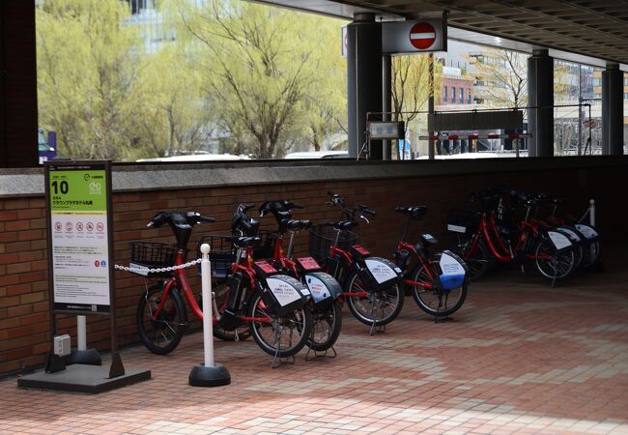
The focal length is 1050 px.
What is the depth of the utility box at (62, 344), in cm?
810.9
